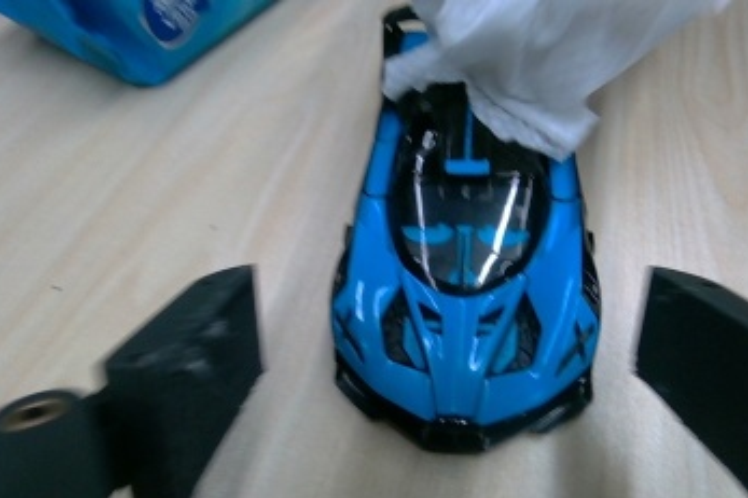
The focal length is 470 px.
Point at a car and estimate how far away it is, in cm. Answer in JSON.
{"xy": [466, 313], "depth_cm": 11.4}
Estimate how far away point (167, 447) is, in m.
0.06
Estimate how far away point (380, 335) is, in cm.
11.5
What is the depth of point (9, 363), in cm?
14.4
